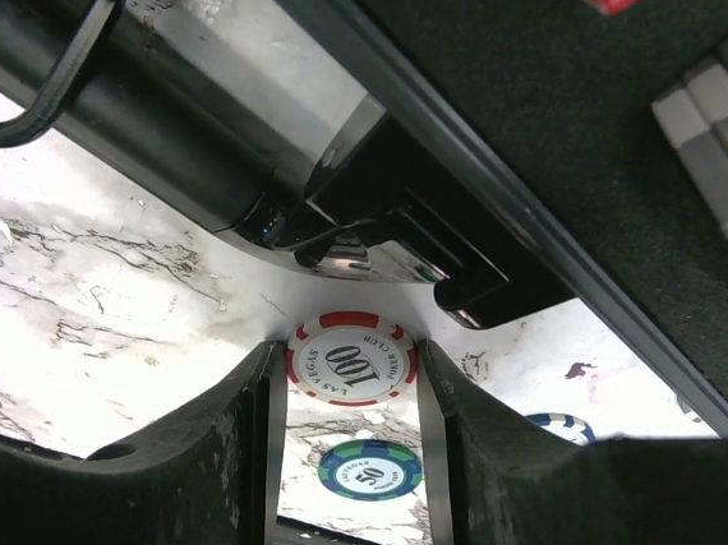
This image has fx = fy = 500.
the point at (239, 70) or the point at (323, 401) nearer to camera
The point at (239, 70)
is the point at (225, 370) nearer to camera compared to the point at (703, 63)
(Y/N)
N
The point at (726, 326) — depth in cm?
6.9 cm
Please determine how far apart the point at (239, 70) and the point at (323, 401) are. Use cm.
10.0 cm
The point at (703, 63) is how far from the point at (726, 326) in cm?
4.1 cm
